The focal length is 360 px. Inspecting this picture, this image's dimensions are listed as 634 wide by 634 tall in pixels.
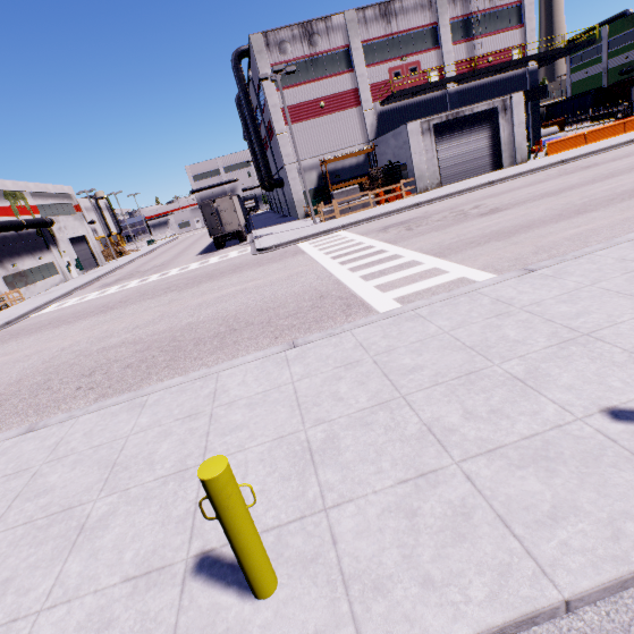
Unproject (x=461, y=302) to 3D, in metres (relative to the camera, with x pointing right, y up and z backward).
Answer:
(2.71, 0.28, -6.90)

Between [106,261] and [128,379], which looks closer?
[128,379]

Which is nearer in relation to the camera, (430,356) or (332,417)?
(332,417)

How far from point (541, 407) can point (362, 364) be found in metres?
2.44

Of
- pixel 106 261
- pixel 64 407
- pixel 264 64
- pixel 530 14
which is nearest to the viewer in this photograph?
pixel 64 407

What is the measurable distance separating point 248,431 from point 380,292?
18.9 ft

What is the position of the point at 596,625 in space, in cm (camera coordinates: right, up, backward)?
(170, -188, -229)

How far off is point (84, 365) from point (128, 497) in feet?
24.5

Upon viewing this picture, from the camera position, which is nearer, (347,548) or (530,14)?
(347,548)

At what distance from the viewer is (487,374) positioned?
4.63 meters

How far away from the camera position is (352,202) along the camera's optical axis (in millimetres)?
26344

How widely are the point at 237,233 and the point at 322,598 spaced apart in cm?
2961

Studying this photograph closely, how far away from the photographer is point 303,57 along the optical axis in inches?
1175

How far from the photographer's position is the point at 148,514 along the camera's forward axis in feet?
12.7

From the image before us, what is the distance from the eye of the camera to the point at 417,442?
3.85 metres

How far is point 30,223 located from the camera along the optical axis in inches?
1368

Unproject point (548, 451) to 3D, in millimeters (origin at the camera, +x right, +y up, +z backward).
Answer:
(2087, -1216, -3354)

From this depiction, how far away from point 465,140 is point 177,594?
101ft

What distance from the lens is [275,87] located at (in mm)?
29956

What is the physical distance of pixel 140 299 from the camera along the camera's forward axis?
17732 mm

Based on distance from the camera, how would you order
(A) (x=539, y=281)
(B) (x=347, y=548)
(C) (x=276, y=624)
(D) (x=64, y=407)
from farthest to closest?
(D) (x=64, y=407) > (A) (x=539, y=281) > (B) (x=347, y=548) > (C) (x=276, y=624)

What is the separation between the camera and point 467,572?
2600mm

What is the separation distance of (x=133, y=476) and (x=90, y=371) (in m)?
6.32
